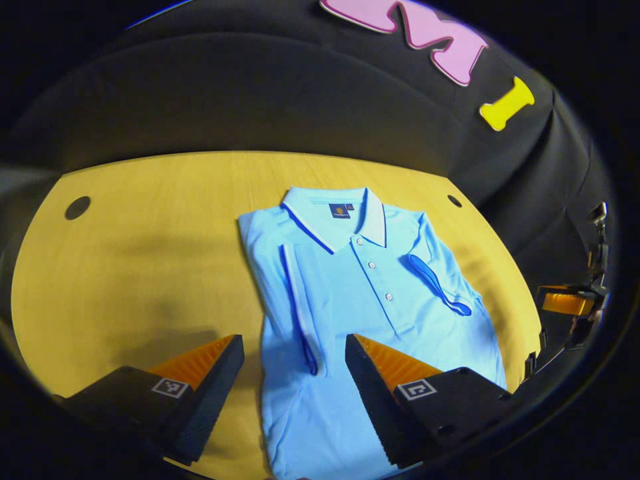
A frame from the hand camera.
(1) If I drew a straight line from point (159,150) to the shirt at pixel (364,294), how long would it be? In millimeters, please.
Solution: about 406 mm
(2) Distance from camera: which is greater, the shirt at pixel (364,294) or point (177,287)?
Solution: the shirt at pixel (364,294)
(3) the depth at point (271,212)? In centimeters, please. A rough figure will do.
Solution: about 27 cm
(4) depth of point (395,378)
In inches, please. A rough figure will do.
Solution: about 3 in
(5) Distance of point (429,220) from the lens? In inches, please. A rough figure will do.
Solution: about 14 in
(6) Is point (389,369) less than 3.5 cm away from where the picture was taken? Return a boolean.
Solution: false
